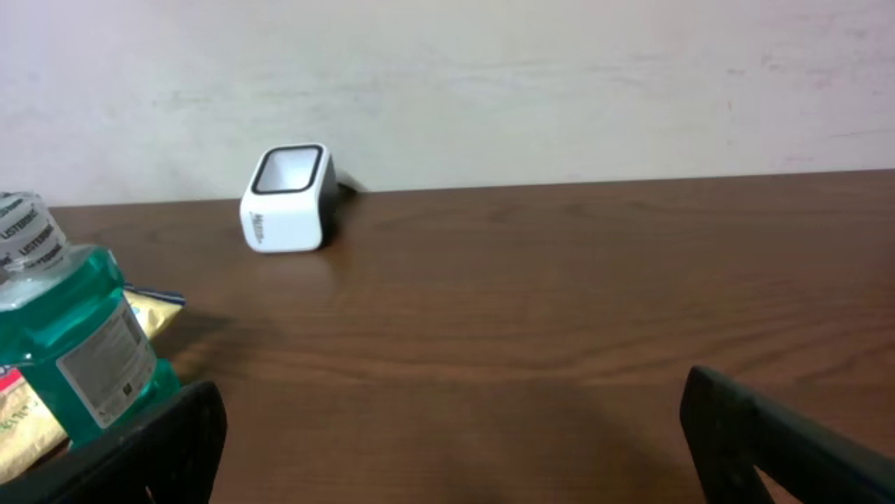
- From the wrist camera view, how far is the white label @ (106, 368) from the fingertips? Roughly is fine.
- 258 millimetres
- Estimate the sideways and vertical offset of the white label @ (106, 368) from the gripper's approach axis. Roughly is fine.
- left 196 millimetres / down 100 millimetres
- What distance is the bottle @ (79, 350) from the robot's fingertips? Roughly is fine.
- 250 millimetres
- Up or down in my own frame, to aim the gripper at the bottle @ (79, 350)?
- down
